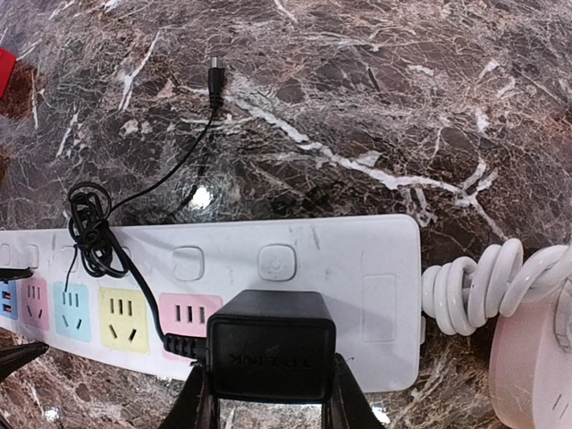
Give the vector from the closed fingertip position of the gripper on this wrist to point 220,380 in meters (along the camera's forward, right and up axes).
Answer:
(-0.019, -0.016, 0.007)

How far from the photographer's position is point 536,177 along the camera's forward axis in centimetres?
13.4

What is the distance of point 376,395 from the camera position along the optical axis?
0.14 m

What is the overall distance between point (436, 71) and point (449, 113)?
0.096ft

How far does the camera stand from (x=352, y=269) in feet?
0.40

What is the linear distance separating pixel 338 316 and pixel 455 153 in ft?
0.35

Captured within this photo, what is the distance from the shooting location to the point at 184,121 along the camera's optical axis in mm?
179

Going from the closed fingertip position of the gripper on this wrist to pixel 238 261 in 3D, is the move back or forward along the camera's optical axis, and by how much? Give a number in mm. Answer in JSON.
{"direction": "forward", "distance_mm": 37}

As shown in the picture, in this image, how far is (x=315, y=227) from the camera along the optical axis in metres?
0.13

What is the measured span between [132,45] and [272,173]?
0.16 m

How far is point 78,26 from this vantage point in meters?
0.22

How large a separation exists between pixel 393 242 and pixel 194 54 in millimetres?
173

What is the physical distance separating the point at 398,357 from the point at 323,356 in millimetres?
63

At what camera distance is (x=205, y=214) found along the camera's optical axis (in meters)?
0.17

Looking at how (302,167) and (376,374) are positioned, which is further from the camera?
(302,167)

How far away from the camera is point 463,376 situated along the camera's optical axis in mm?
130

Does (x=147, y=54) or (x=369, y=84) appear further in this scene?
(x=147, y=54)

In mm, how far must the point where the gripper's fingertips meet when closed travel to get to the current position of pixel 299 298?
27

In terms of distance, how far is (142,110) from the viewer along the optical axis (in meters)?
0.19

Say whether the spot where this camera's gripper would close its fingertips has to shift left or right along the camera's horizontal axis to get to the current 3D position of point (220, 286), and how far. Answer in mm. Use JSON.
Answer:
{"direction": "left", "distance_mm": 25}

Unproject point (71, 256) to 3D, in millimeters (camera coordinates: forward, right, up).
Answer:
(150, -120, -24)

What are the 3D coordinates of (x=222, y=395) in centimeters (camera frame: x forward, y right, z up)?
(7.4, -1.5, -5.0)

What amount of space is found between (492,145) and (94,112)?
0.891ft

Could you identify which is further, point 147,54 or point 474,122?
point 147,54

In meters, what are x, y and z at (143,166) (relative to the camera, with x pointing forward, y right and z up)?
(0.181, -0.085, 0.031)
